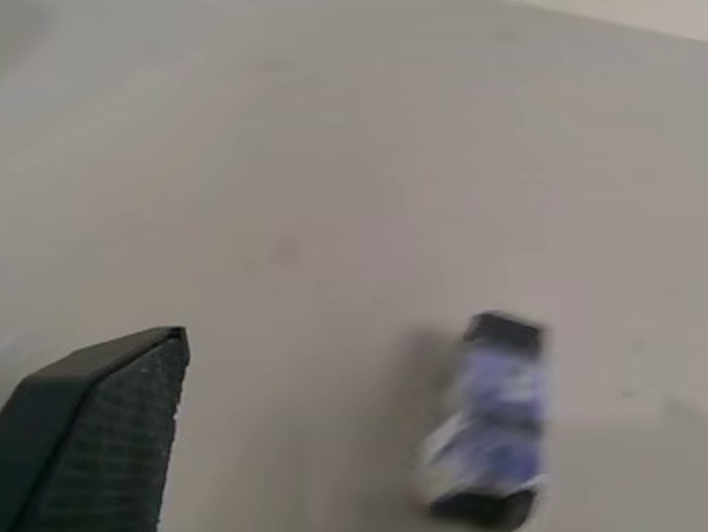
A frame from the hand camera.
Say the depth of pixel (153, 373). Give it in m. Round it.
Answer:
0.09 metres
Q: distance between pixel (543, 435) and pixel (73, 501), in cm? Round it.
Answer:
8 centimetres
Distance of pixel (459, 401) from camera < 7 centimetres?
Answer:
no
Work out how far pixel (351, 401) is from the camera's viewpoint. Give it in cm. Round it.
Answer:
14 centimetres
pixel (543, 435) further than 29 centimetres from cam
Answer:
no
